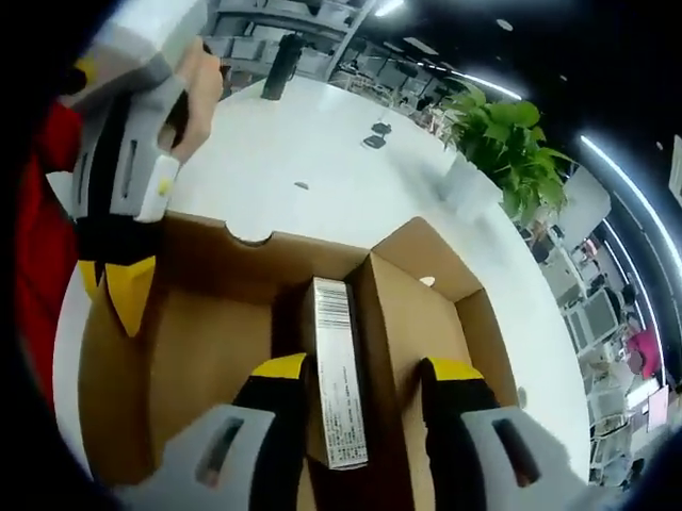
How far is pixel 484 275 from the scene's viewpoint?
40.6 centimetres

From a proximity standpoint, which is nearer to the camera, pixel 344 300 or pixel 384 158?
pixel 344 300

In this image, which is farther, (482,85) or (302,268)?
(482,85)

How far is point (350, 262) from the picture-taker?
0.144 meters

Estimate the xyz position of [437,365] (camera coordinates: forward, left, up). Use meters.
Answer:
(0.094, -0.038, -0.051)

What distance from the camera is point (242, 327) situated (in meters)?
0.159

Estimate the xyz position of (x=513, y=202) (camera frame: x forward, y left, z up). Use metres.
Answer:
(0.395, -0.337, 0.124)

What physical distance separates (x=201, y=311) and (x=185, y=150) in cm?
12.6

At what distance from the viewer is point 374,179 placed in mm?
429

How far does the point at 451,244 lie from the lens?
41.0 centimetres

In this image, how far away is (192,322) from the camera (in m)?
0.139

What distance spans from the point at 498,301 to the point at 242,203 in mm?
461

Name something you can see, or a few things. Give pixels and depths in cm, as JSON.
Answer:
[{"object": "white table", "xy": [320, 202], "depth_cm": 30.5}, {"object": "narrow carton", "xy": [336, 383], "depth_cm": 10.7}, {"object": "potted plant", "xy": [501, 138], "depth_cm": 33.4}]

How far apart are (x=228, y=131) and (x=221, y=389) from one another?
1.384ft

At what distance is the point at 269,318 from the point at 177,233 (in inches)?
4.09

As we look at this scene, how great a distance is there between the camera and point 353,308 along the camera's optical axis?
14.2 centimetres

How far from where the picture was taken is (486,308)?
0.203 m

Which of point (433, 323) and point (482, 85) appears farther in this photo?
point (482, 85)
